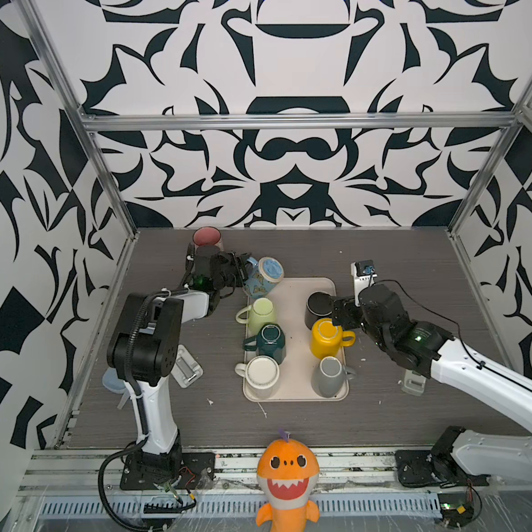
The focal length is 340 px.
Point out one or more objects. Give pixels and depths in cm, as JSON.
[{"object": "white cream mug", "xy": [261, 374], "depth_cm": 81.5}, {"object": "grey mug", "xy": [328, 377], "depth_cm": 79.1}, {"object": "dark green mug", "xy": [270, 340], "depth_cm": 83.7}, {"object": "aluminium frame rail", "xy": [90, 121], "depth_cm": 93.9}]
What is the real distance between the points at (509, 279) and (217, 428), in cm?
91.1
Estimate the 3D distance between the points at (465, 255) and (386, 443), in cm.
74.3
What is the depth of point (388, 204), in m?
1.211
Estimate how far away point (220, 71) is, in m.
0.865
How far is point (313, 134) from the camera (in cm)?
101.2
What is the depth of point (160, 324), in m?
0.546
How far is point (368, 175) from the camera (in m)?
1.115
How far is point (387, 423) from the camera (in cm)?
82.9
